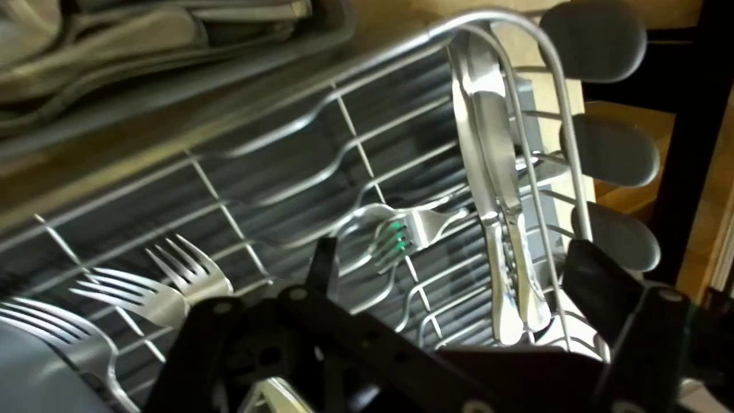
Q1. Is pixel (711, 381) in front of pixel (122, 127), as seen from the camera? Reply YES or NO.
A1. YES

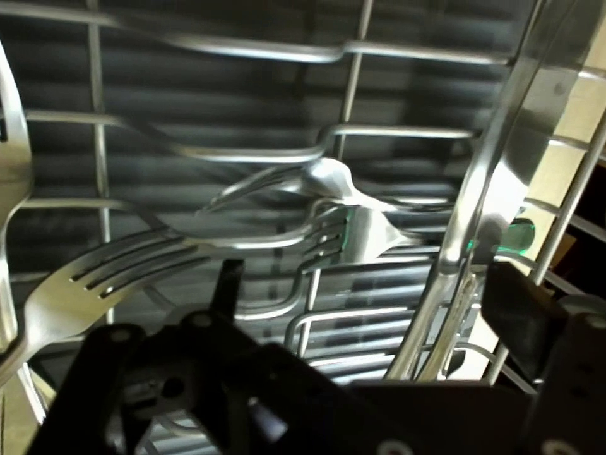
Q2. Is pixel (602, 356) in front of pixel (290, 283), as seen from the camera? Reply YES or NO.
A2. YES

